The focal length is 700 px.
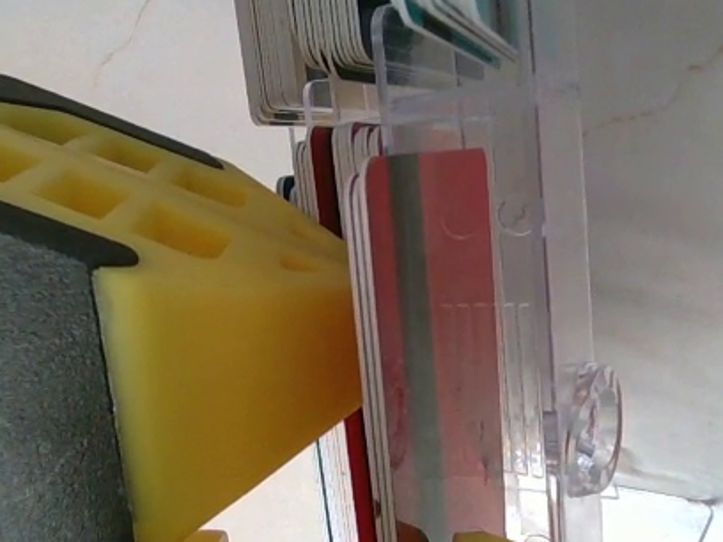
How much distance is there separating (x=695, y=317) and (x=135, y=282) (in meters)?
0.14

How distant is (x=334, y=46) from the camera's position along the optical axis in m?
0.10

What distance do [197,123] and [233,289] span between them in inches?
7.64

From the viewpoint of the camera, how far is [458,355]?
0.09m

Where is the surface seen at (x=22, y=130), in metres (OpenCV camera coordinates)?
(-0.046, -0.019, 0.093)

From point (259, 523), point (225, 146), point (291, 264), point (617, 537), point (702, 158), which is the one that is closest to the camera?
point (291, 264)

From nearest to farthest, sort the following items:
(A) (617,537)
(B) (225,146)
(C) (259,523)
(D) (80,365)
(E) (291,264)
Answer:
1. (D) (80,365)
2. (E) (291,264)
3. (A) (617,537)
4. (B) (225,146)
5. (C) (259,523)

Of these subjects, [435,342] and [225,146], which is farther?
[225,146]

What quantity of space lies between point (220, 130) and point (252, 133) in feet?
0.05

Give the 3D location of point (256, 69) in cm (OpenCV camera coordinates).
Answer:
(-2.3, -4.3, 15.2)

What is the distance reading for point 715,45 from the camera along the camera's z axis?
0.15 m

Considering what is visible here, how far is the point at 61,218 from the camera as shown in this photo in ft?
0.23

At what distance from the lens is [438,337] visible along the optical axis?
0.09 metres

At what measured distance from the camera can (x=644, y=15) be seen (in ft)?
0.53

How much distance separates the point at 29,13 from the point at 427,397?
0.966ft

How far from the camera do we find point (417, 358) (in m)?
0.09

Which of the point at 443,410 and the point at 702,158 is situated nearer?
the point at 443,410

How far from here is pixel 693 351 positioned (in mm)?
168

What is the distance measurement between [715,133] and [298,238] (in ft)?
0.36

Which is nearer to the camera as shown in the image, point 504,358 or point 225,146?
point 504,358

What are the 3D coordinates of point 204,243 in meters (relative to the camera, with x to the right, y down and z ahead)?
(-0.019, -0.003, 0.083)

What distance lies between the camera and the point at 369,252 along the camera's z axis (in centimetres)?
8.4
